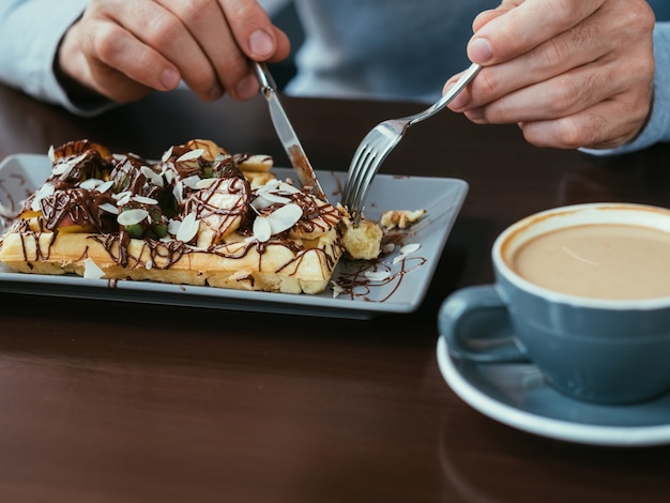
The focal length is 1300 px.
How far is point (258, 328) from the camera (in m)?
0.68
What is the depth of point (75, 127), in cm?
98.1
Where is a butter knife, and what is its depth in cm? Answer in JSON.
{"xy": [287, 133], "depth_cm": 84.4}
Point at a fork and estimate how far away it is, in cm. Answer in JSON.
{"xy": [385, 145], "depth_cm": 78.2}
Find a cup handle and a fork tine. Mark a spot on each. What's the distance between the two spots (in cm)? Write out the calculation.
Cup handle: pixel (480, 326), depth ≈ 61.4 cm
Fork tine: pixel (354, 173), depth ≈ 78.1 cm
Offset in the image plane ≈ 10.0 cm
Depth offset = 78.1 − 61.4 = 16.7 cm
Distance = √(offset in the image plane² + depth offset²) = √(10.0² + 16.7²) = 19.5 cm
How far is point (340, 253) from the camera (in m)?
0.73
